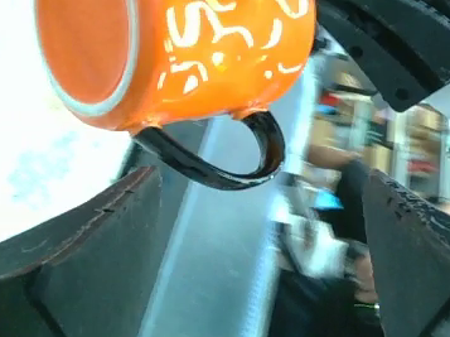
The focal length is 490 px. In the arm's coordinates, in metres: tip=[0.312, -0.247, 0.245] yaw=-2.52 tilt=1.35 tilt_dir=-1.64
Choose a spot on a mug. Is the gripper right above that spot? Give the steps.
Mug: pixel (175, 23)
Spot straight below the gripper: left of the picture
Gap right in the picture ≈ -0.002 m
Gap up in the picture ≈ 0.048 m
Picture right, in the arm's axes = (cos(yaw), sin(yaw)) = (cos(-2.52), sin(-2.52)) = (-0.813, -0.582)
Picture up, in the arm's axes = (-sin(yaw), cos(yaw)) = (0.582, -0.813)
Move = gap right · picture right + gap up · picture up = -0.002 · (-0.813, -0.582) + 0.048 · (0.582, -0.813) = (0.030, -0.038) m
New position = tip + move = (0.312, -0.247) + (0.030, -0.038) = (0.342, -0.285) m
Distance to move = √(0.030² + (-0.038)²) = 0.048 m
Lined up (within 0.02 m)? 0.048 ≥ 0.02, so no
